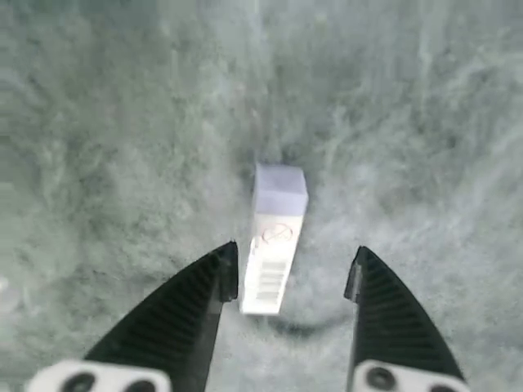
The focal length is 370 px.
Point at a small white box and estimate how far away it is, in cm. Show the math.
Position in the image: (274, 245)
Endpoints: (252, 238), (296, 243)
Apparent span = √((296 − 252)² + (243 − 238)²) = 44 px
True span ≈ 1.4 cm
Depth = focal length × true span ÷ apparent span = 370 × 1.4 ÷ 44 = 11.8 cm
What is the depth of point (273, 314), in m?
0.167
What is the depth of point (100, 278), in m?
0.153
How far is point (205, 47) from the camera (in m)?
0.100
